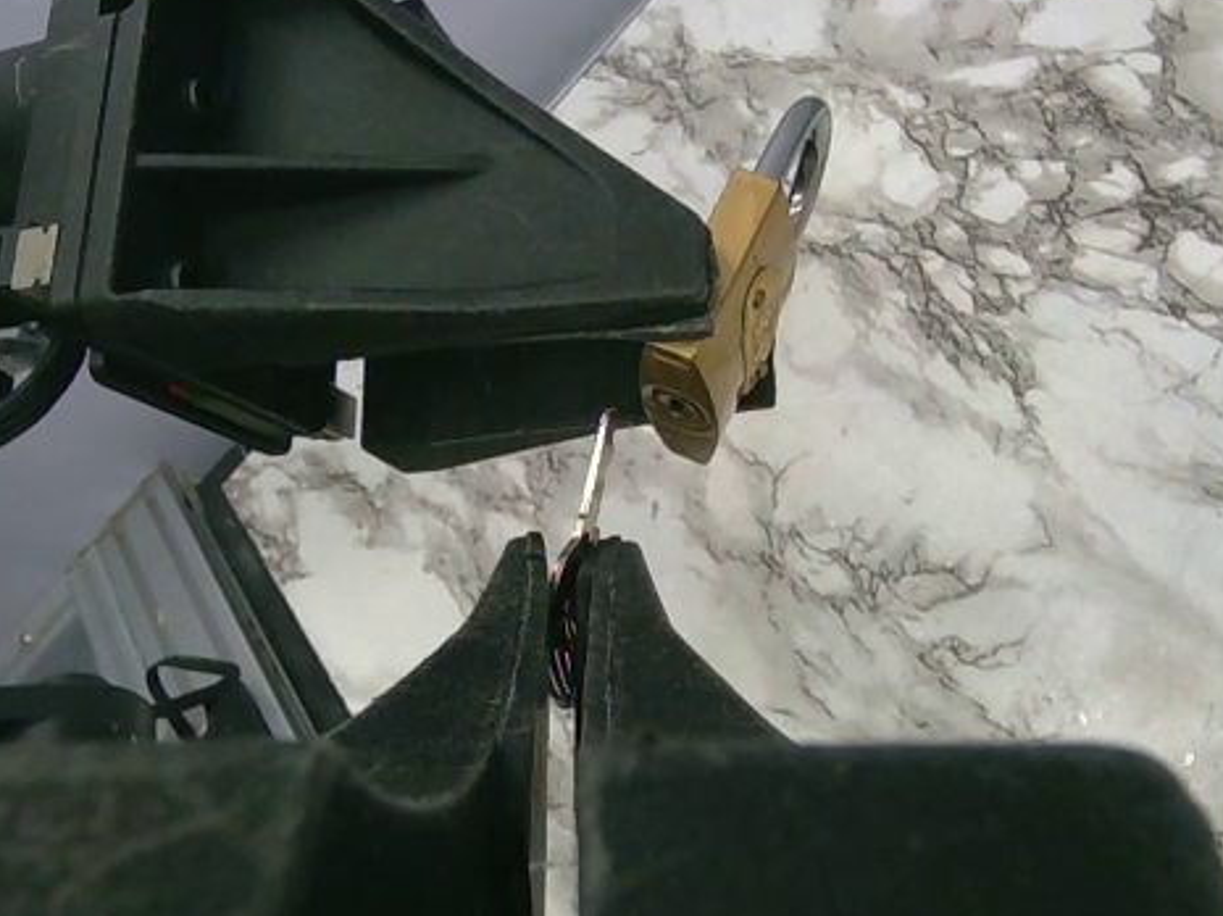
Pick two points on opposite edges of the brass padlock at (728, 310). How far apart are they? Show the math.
Actual size ~ 5.9 cm
Endpoints: (665, 441), (827, 110)
Size in pixels = sqrt((827 - 665)**2 + (441 - 110)**2) = 369 px
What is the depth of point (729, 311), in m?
0.141
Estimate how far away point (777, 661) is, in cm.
38.5
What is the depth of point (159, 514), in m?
0.640
